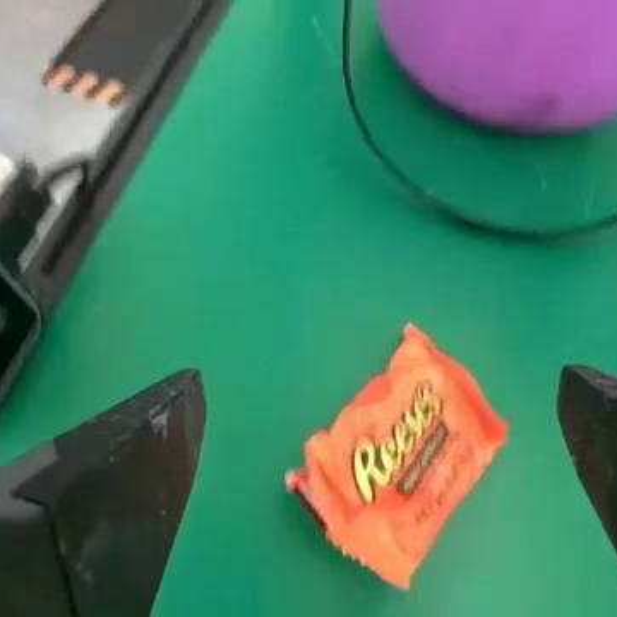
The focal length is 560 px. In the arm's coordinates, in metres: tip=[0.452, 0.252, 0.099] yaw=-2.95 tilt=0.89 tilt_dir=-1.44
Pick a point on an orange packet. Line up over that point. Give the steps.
Orange packet: at (401, 455)
Where the gripper would land: (342, 482)
Error right in the picture ≈ 0.019 m
Error up in the picture ≈ 0.010 m
Picture right, in the arm's axes = (cos(yaw), sin(yaw)) = (cos(-2.95), sin(-2.95)) = (-0.982, -0.190)
Picture up, in the arm's axes = (-sin(yaw), cos(yaw)) = (0.190, -0.982)
Move = error right × picture right + error up × picture up = 0.019 × (-0.982, -0.190) + 0.010 × (0.190, -0.982) = (-0.017, -0.013) m
Target = tip + move = (0.452, 0.252) + (-0.017, -0.013) = (0.435, 0.239) m
Distance to move = √((-0.017)² + (-0.013)²) = 0.021 m
Lined up to begin with (within 0.02 m)? 0.021 ≥ 0.02, so no
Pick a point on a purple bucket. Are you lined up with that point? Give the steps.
Purple bucket: at (539, 65)
Where the gripper would land: (342, 482)
Error right in the picture ≈ 0.077 m
Error up in the picture ≈ 0.155 m
Picture right, in the arm's axes = (cos(yaw), sin(yaw)) = (cos(-2.95), sin(-2.95)) = (-0.982, -0.190)
Picture up, in the arm's axes = (-sin(yaw), cos(yaw)) = (0.190, -0.982)
Move = error right × picture right + error up × picture up = 0.077 × (-0.982, -0.190) + 0.155 × (0.190, -0.982) = (-0.046, -0.167) m
Target = tip + move = (0.452, 0.252) + (-0.046, -0.167) = (0.406, 0.085) m
Distance to move = √((-0.046)² + (-0.167)²) = 0.173 m
Lined up (within 0.02 m)? 0.173 ≥ 0.02, so no
